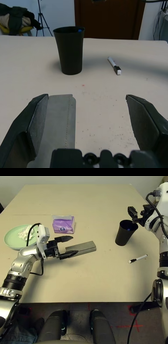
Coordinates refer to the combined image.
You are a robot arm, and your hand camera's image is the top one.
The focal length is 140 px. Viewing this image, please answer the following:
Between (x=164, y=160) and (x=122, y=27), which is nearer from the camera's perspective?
(x=164, y=160)

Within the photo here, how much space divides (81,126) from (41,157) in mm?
87

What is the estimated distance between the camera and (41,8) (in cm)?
205.6

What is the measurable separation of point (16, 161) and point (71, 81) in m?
0.29

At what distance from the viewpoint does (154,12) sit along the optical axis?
5.725ft

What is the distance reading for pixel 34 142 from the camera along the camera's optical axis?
8.2 centimetres

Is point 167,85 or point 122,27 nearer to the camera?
point 167,85

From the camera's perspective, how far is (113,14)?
6.088 ft

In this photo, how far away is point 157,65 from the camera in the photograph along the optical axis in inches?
16.30

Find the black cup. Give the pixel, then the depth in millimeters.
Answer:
(69, 51), 336 millimeters

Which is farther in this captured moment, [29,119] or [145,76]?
[145,76]

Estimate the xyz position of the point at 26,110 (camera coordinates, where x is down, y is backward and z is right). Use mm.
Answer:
(18, -88, -38)

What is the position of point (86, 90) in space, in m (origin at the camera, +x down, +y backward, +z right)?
(0.014, -0.321, 0.006)

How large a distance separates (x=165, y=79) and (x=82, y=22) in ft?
6.20

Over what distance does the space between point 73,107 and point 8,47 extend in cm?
54.6

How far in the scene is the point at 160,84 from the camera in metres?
0.33

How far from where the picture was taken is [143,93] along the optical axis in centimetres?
30.4

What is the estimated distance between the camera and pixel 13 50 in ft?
1.90
